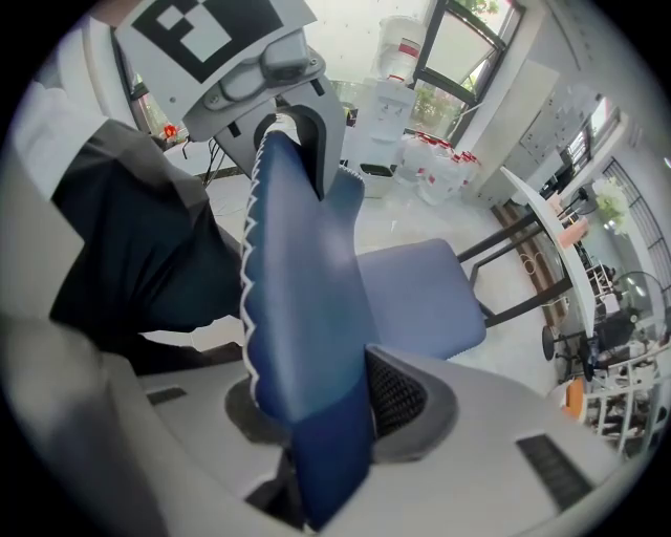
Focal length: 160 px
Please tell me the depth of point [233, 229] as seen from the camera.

94.5 cm

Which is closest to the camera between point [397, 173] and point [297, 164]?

point [297, 164]

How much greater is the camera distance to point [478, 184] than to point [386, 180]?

23.6 cm

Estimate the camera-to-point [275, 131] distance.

10.4 cm

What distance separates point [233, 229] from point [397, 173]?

155.9 cm

